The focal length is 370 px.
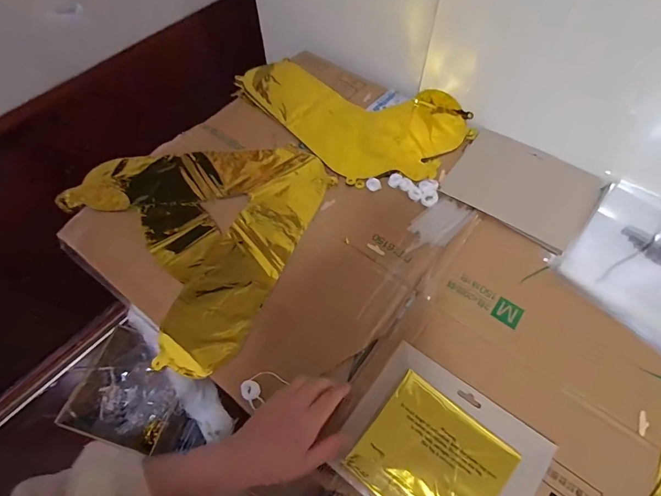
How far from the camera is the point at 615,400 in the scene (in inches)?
16.80

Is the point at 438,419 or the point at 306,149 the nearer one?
the point at 438,419

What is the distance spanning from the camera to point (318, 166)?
1.985 feet

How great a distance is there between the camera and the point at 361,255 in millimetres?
526

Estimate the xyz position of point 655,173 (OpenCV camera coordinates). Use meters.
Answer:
(0.485, -0.111, 0.563)

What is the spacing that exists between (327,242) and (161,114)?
2.493 ft

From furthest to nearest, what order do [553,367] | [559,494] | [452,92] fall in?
[452,92] > [553,367] > [559,494]

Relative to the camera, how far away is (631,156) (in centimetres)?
57.3

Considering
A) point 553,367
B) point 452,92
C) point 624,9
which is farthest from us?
point 452,92

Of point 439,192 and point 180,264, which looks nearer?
point 180,264

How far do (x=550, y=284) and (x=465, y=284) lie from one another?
11.3cm

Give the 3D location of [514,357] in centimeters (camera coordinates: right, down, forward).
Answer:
(22.4, 13.3, 45.2)

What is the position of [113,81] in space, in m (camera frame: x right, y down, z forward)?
(-0.507, -0.388, 0.882)

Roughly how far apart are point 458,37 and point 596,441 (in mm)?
587

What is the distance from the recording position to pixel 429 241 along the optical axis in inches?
21.15

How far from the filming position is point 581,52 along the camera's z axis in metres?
0.554

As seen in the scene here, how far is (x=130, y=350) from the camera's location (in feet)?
3.193

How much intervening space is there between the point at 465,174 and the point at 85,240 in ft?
1.979

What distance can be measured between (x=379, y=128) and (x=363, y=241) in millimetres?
241

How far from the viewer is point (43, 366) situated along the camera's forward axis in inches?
48.77

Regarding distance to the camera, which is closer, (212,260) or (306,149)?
(212,260)

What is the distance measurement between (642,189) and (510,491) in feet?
1.619

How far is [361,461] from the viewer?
0.396 m
